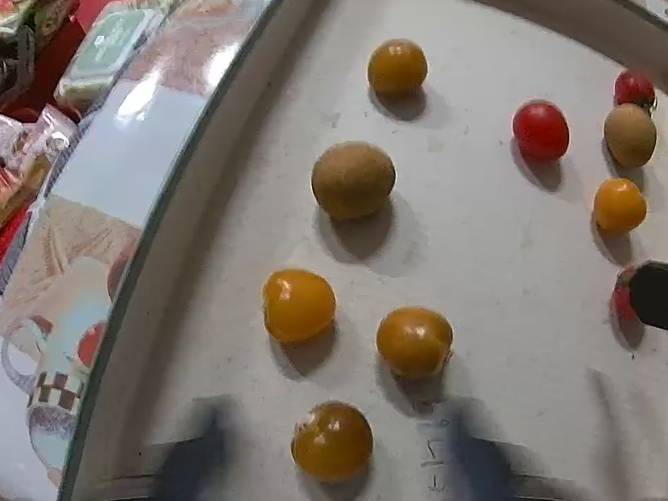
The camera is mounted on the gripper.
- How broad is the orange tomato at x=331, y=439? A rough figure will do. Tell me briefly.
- For the orange tomato at x=331, y=439, the width is 2cm.
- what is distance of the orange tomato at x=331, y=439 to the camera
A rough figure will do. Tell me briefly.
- Measured from the camera, the orange tomato at x=331, y=439 is 11cm away.
